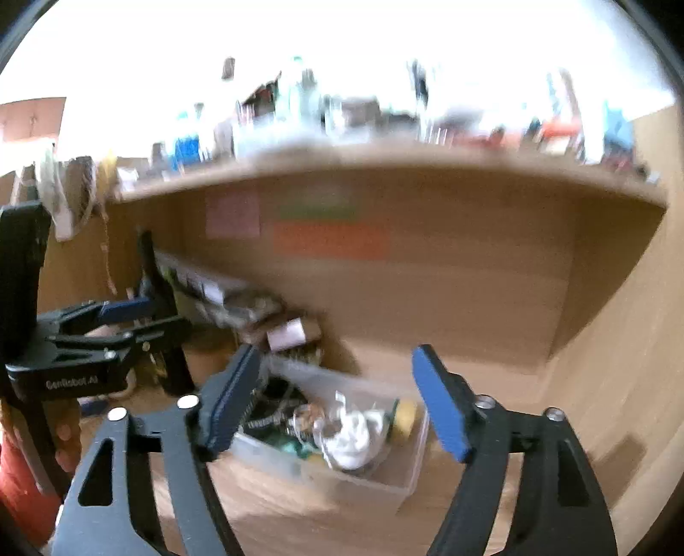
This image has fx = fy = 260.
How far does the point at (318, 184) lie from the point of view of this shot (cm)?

41.9 centimeters.

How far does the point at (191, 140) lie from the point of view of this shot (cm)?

27.4 centimeters.

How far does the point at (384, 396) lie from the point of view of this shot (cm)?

34.2 centimeters.

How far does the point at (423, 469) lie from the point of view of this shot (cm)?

26.5 centimeters.

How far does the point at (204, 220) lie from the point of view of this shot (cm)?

52.3 centimeters.

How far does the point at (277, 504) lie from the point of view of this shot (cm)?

21.9 centimeters.

